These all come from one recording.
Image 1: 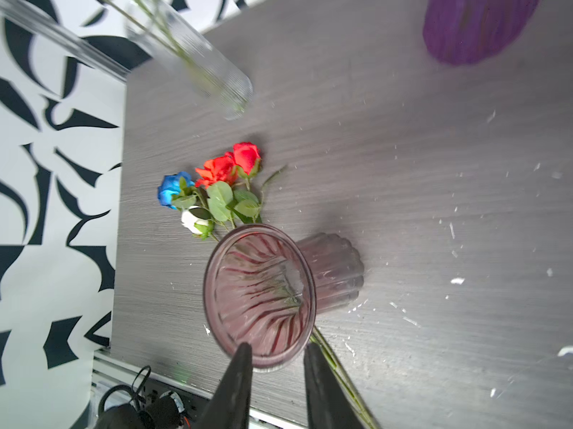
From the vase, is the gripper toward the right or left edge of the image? right
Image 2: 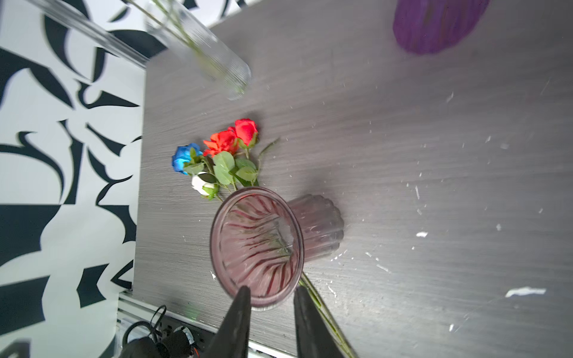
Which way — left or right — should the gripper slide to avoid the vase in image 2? right
